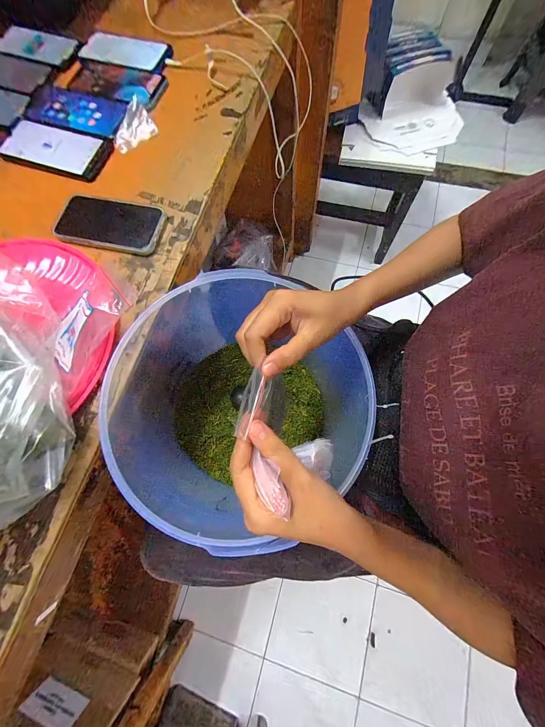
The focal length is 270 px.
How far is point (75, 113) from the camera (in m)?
0.428
